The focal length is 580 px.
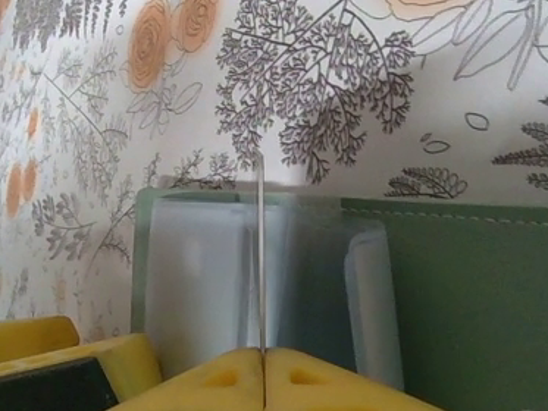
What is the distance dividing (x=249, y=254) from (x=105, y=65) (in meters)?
0.182

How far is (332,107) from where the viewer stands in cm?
14.3

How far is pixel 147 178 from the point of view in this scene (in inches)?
8.90

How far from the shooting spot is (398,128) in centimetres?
12.6

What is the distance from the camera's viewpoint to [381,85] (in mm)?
131

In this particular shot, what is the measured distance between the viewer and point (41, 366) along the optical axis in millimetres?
139

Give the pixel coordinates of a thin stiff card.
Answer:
(263, 247)

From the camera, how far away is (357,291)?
0.111 meters

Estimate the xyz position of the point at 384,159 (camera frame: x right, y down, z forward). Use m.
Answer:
(0.025, -0.010, 0.129)

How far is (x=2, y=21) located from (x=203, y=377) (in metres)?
0.513

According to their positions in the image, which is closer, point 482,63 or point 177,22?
point 482,63

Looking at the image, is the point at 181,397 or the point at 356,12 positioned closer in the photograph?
the point at 181,397

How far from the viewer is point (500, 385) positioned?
10.1cm

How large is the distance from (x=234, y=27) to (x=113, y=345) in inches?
4.10

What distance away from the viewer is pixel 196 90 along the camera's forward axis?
0.200 meters

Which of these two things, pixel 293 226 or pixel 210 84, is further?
pixel 210 84

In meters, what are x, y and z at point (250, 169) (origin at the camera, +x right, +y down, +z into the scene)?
(-0.007, -0.011, 0.170)

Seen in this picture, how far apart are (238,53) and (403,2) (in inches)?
2.62
